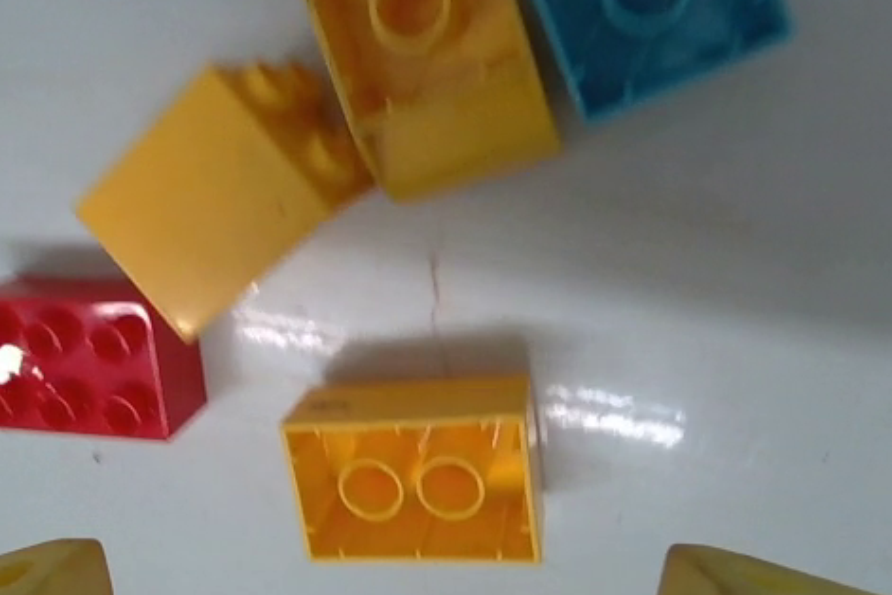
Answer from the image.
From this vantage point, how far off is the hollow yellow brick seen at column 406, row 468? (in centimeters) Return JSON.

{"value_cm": 15.1}

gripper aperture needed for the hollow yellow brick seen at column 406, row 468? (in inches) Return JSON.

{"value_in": 1.9}

